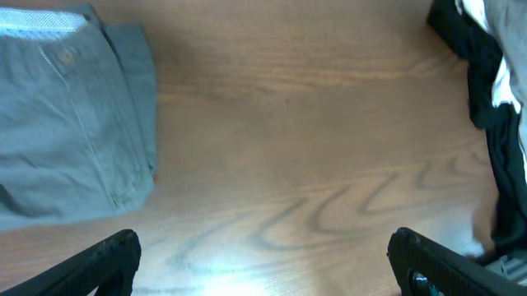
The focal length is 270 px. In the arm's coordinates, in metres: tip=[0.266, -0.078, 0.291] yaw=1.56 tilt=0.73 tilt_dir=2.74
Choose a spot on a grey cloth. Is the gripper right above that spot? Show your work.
Grey cloth: at (79, 89)
Spot straight below the gripper: (195, 213)
Gap right in the picture ≈ -0.147 m
Gap up in the picture ≈ 0.143 m
Picture right, in the arm's axes = (cos(yaw), sin(yaw)) = (cos(1.56), sin(1.56)) = (0.011, 1.000)
Picture up, in the arm's axes = (-sin(yaw), cos(yaw)) = (-1.000, 0.011)
Move = gap right × picture right + gap up × picture up = -0.147 × (0.011, 1.000) + 0.143 × (-1.000, 0.011) = (-0.145, -0.145) m
Goal = tip + move = (0.266, -0.078) + (-0.145, -0.145) = (0.121, -0.223) m
Length of the move = √((-0.145)² + (-0.145)²) = 0.205 m
Lined up (within 0.02 m)? 0.205 ≥ 0.02, so no
